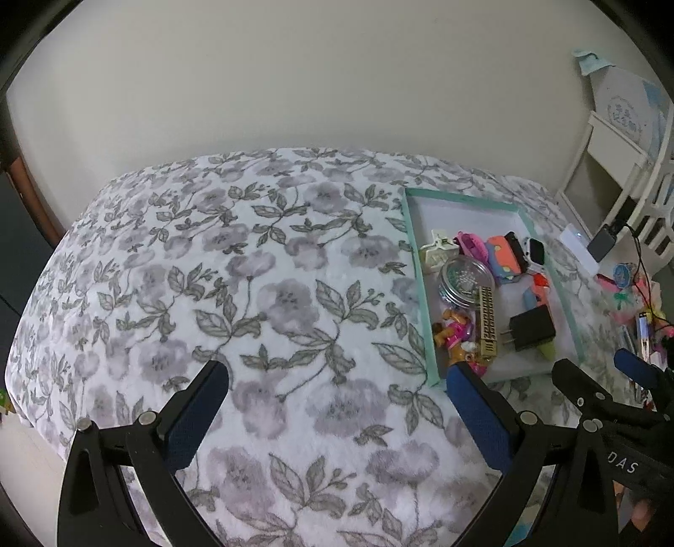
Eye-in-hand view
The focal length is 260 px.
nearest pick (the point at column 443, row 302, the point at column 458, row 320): the point at column 458, row 320
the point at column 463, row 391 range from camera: 9 cm
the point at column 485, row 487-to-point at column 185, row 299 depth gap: 12 cm
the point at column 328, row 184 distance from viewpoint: 41 cm
